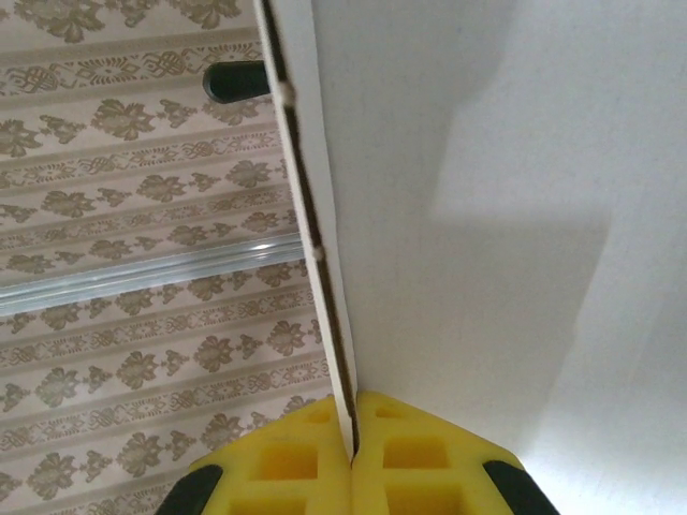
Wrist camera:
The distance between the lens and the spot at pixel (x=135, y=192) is 63.6 centimeters.
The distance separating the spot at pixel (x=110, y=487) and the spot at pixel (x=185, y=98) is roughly 61.1 centimeters.
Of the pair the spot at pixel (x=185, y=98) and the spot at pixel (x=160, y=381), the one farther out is the spot at pixel (x=160, y=381).
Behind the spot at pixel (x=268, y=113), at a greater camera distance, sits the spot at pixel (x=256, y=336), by 22.4 centimeters.
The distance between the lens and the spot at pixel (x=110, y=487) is 66.3 centimeters.
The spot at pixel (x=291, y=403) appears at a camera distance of 73.4 centimeters.
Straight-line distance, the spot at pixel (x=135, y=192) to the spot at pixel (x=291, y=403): 43.3 centimeters.
